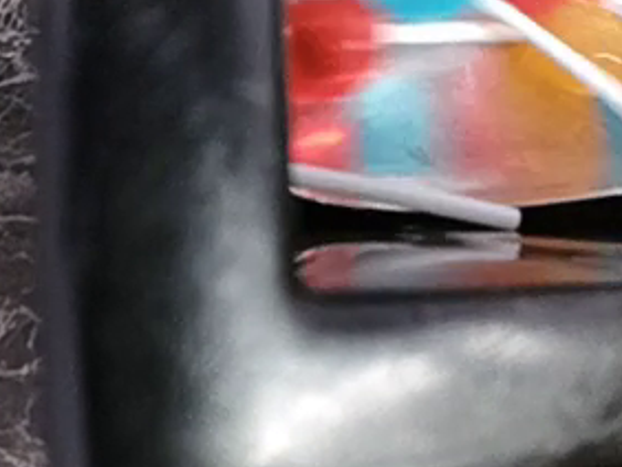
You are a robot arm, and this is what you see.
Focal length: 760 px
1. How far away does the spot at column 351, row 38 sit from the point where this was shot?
12 cm
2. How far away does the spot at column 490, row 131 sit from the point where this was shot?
13 cm
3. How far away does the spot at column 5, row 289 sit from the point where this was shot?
14 cm
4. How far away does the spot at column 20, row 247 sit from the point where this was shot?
14 cm
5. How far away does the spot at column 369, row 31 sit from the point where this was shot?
12 cm
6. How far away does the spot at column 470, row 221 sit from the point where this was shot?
13 cm
